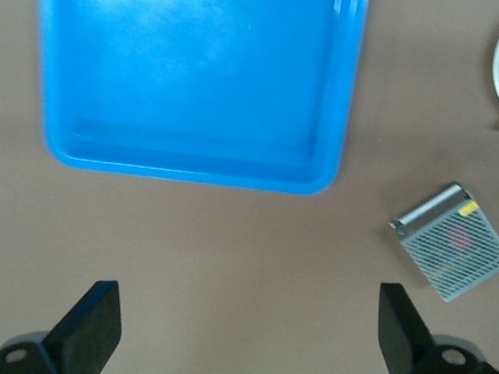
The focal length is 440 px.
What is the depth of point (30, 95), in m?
0.507
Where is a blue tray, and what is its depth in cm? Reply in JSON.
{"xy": [201, 51], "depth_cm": 49.4}
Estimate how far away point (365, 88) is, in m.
0.510
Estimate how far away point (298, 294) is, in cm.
59.1
